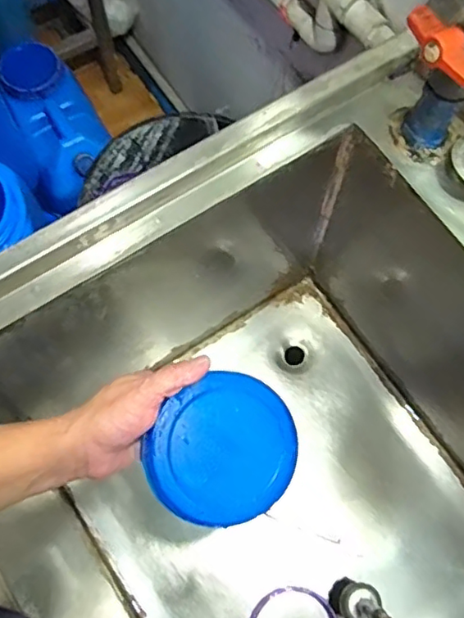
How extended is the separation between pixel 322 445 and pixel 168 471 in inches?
19.93

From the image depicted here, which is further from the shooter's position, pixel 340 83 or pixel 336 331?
pixel 336 331

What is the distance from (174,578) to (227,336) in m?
0.383

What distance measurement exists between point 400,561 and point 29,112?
1.108m

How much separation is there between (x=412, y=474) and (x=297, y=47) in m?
0.716

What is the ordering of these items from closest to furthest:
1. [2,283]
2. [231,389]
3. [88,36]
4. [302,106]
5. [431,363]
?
[231,389] → [2,283] → [302,106] → [431,363] → [88,36]

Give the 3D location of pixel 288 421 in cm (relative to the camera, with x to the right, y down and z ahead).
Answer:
(4.6, 9.2, 45.6)

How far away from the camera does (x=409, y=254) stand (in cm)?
100.1

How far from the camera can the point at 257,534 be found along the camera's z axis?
853 mm

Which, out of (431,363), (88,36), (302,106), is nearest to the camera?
(302,106)

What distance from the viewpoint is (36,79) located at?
1214 mm

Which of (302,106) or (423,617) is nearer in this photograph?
(302,106)

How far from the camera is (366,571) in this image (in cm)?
82.6

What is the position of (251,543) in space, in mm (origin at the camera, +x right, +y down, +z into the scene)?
(29, 357, 849)

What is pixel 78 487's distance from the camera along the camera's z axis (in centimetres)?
86.3

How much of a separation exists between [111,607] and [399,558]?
43.2 centimetres

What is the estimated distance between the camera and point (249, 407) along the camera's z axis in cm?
45.0

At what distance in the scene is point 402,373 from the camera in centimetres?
100.0

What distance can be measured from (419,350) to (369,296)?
131 mm

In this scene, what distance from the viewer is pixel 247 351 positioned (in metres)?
0.948

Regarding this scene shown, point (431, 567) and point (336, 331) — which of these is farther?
point (336, 331)

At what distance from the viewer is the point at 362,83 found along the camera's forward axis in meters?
0.630

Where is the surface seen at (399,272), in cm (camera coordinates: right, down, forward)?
(29.8, -6.3, 100.9)
